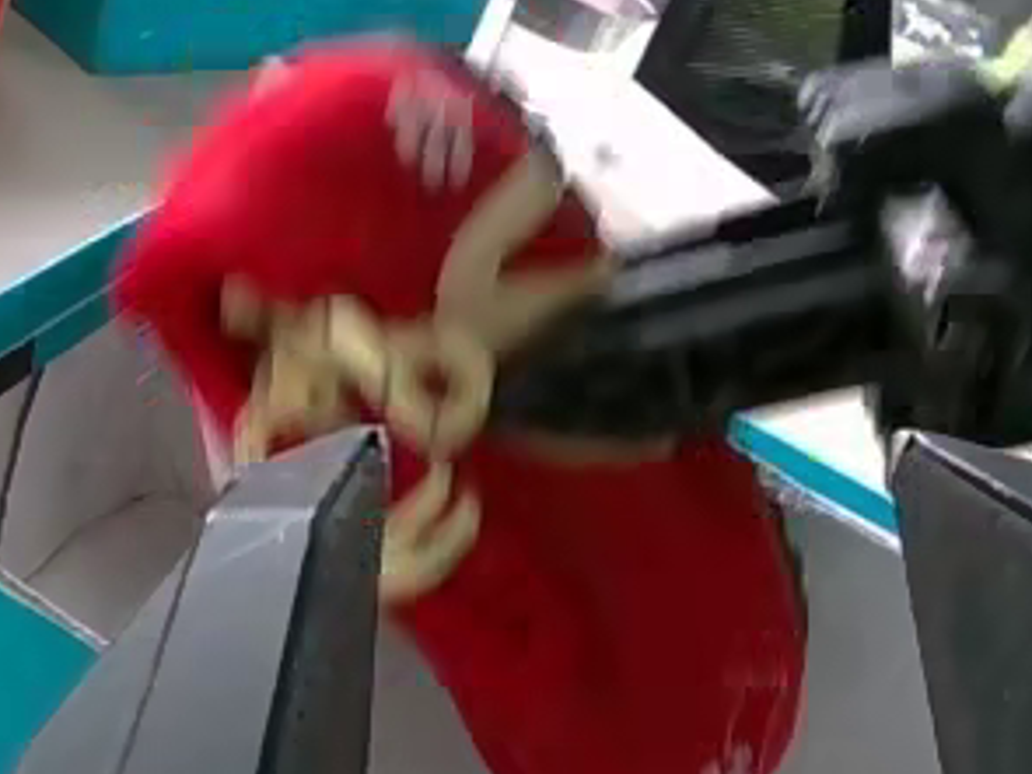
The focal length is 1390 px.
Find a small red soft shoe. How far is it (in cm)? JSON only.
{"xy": [369, 229], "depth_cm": 18.8}
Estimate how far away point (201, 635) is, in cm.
7.2
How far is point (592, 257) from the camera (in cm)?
20.1
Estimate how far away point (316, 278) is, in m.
0.187
